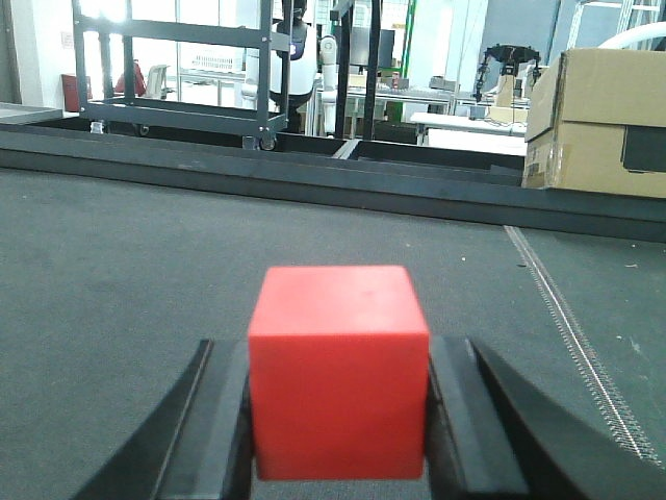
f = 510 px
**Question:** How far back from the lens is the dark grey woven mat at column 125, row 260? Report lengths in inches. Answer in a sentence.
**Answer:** It's roughly 28 inches from the lens.

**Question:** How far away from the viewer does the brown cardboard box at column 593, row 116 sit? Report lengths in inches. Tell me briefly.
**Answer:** 35 inches, roughly.

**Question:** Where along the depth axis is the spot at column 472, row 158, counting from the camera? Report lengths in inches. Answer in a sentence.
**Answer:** The spot at column 472, row 158 sits about 69 inches away.

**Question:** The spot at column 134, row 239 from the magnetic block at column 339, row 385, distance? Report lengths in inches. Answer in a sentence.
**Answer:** The distance is about 30 inches.

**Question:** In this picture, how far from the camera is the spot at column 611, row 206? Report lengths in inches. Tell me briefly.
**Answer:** Maybe 36 inches.

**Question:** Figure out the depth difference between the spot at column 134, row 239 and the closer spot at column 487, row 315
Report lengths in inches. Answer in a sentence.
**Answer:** It's 6 inches deeper.

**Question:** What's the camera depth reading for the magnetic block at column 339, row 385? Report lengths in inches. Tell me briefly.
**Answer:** 4 inches from the camera.

